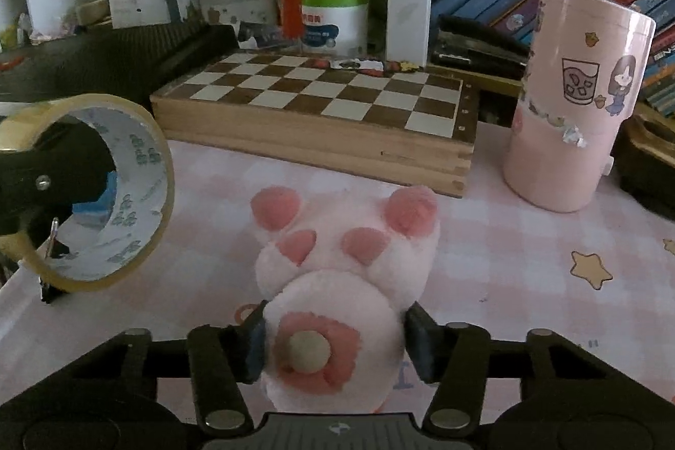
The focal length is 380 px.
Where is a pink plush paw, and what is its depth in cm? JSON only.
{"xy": [412, 206], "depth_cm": 13.2}
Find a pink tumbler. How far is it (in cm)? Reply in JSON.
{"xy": [591, 44], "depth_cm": 17.9}
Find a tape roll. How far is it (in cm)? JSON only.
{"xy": [130, 132], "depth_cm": 14.5}
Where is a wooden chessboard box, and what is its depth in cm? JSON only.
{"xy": [395, 127], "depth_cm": 25.5}
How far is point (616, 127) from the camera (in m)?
0.21
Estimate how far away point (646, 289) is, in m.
0.20
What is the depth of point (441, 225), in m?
0.25
